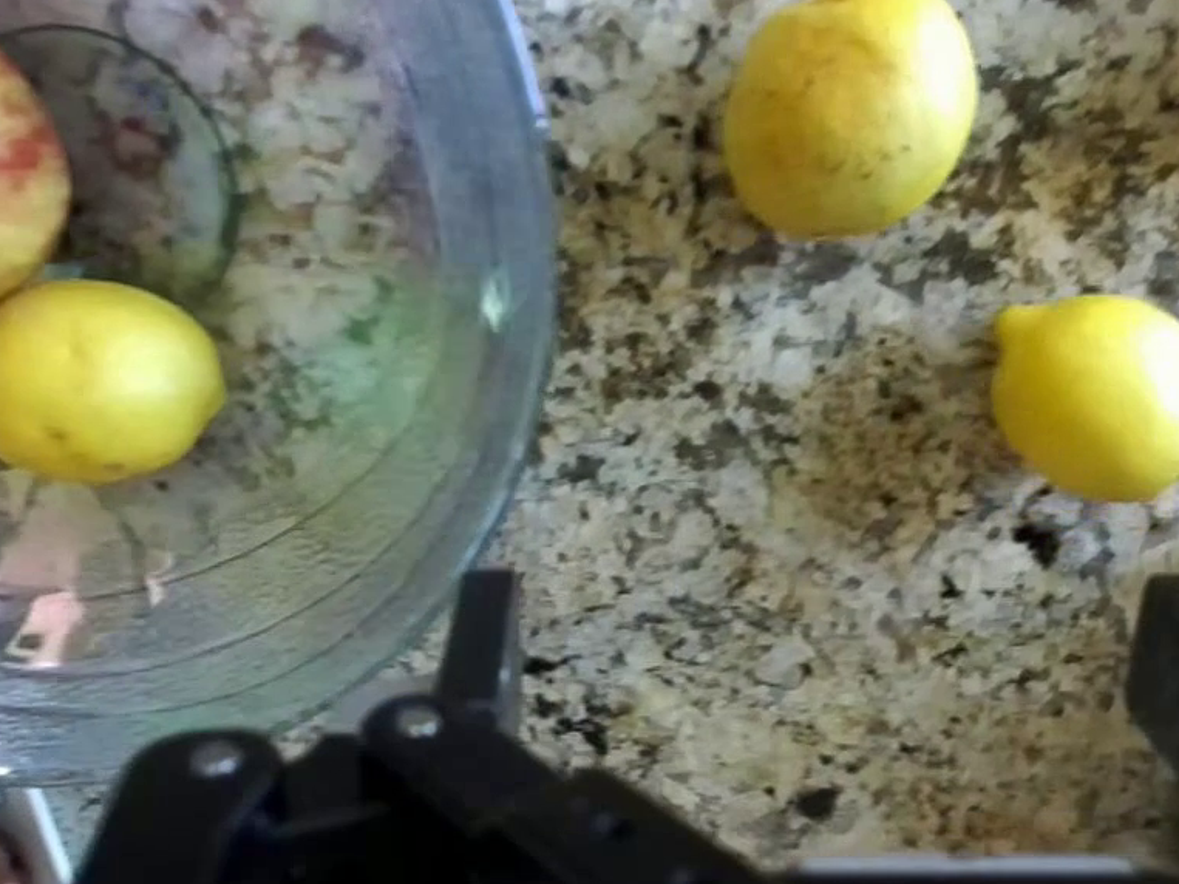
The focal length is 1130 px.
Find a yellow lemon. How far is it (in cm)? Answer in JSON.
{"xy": [88, 380], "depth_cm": 30.1}
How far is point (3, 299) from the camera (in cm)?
30.8
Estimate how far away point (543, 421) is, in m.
0.375
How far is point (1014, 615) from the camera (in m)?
0.404
